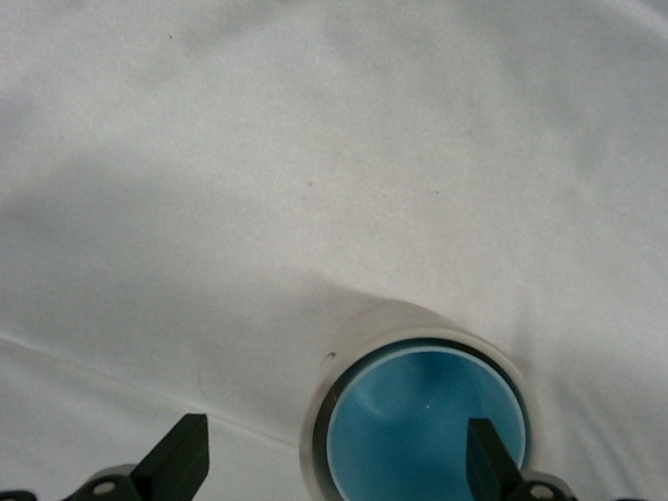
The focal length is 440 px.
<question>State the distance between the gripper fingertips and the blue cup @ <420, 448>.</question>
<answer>6.6 cm.</answer>
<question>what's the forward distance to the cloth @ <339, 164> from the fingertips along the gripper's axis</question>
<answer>8.3 cm.</answer>
